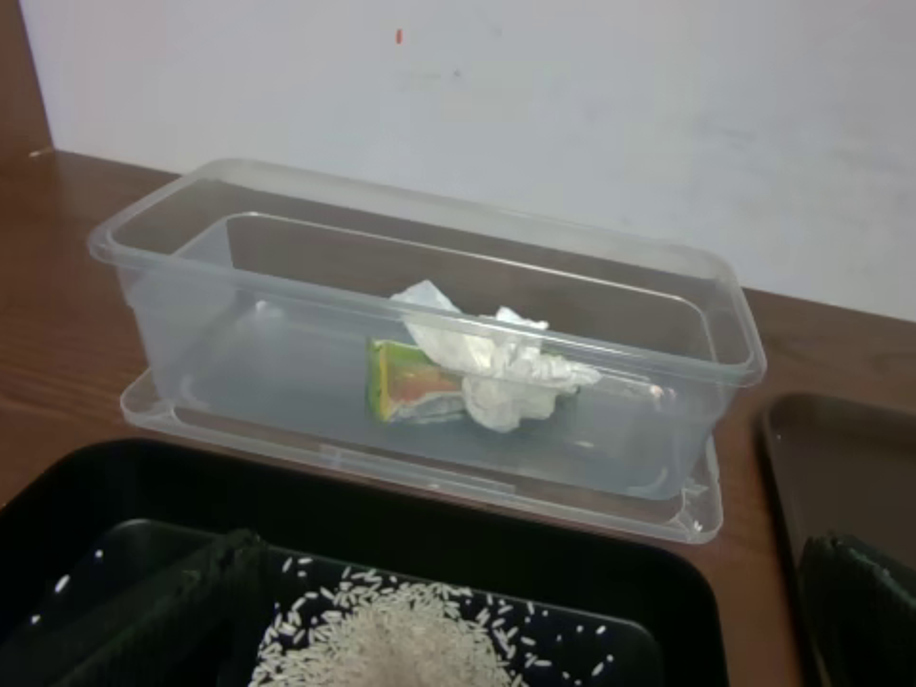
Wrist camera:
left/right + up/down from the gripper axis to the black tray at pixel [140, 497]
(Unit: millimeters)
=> Left by 176mm, then down by 109mm.
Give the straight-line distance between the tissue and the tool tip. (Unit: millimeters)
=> 203mm.
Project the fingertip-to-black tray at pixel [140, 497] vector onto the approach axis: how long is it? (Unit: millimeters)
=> 145mm.
